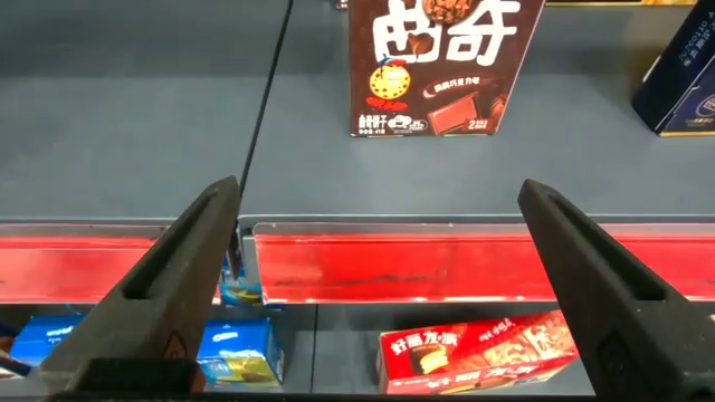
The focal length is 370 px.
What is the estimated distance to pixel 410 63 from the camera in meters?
0.189

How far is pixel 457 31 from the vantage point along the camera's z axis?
6.96 inches

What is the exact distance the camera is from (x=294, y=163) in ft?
0.706

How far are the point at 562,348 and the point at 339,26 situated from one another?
450 millimetres

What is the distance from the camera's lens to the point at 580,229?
9.8cm

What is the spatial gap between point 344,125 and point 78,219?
158 millimetres

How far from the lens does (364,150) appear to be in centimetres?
22.1

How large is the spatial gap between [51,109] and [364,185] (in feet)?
0.741

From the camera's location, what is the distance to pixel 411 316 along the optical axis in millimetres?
578

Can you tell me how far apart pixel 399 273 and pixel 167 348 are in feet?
0.442

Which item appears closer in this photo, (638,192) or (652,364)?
(652,364)

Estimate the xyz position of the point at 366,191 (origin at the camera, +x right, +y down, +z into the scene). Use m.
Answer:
(0.006, -0.005, 0.200)

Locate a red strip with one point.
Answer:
[390, 268]

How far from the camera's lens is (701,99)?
207mm

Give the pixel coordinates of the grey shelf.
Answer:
(133,112)

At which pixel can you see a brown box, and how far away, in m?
(440,61), 0.189 m

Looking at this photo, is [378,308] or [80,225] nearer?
[80,225]

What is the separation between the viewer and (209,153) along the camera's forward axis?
222 mm

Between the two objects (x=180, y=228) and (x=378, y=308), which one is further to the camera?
(x=378, y=308)

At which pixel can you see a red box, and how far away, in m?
[480, 352], 0.444 m

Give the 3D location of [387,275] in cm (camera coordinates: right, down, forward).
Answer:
(1.6, 3.9, 19.3)
